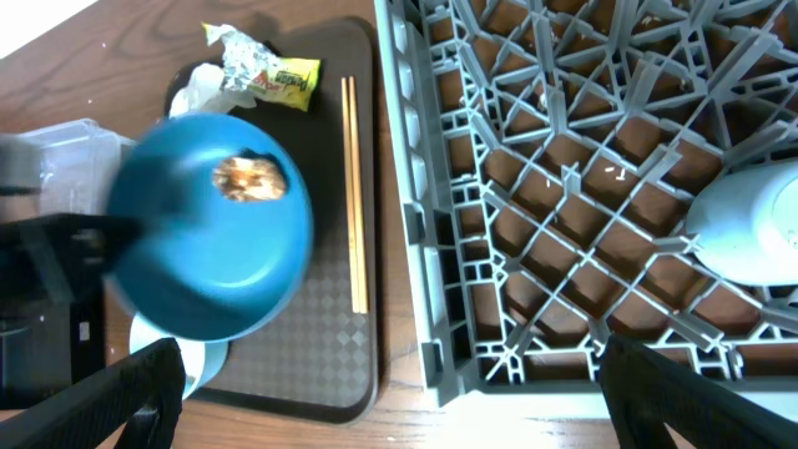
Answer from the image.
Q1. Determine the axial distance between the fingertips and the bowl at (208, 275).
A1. It's 28.2 centimetres.

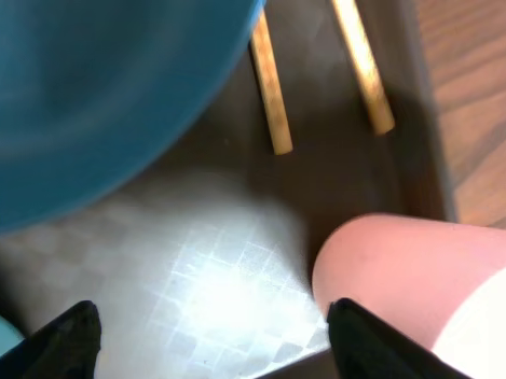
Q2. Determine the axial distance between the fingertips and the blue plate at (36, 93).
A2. It's 6.3 centimetres.

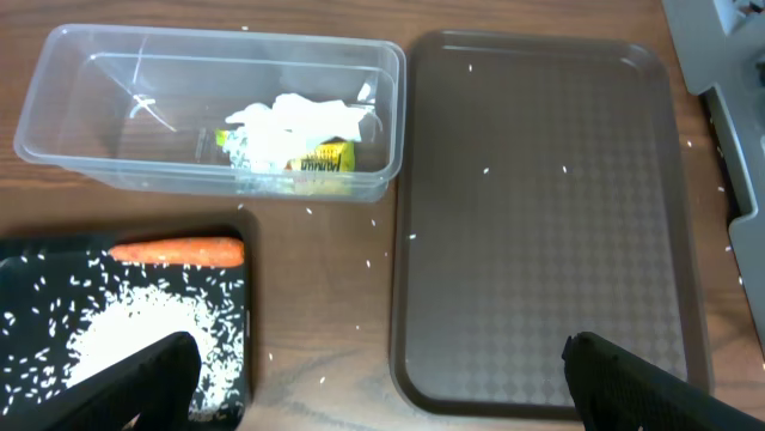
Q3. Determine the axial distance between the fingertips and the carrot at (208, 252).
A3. It's 23.9 centimetres.

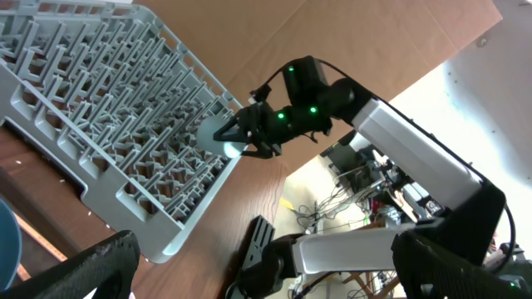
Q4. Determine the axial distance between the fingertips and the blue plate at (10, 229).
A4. It's 15.9 centimetres.

